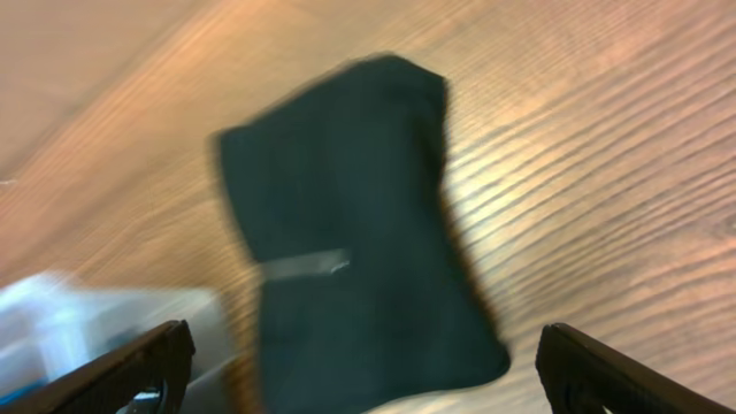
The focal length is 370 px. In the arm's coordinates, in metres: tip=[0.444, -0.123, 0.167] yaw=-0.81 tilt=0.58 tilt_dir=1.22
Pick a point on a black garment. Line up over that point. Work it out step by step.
Black garment: at (376, 334)
Going straight down, the gripper lands at: (427, 284)
Gap right in the picture ≈ -0.030 m
Gap up in the picture ≈ -0.030 m
Picture right, in the arm's axes = (cos(yaw), sin(yaw)) = (cos(-0.81), sin(-0.81)) = (0.689, -0.724)
Picture up, in the arm's axes = (-sin(yaw), cos(yaw)) = (0.724, 0.689)
Move = gap right × picture right + gap up × picture up = -0.030 × (0.689, -0.724) + (-0.030) × (0.724, 0.689) = (-0.042, 0.001) m
Goal = tip + move = (0.444, -0.123) + (-0.042, 0.001) = (0.402, -0.122) m
Length of the move = √((-0.042)² + 0.001²) = 0.042 m
Lined up before the move (within 0.02 m)? 0.042 ≥ 0.02, so no
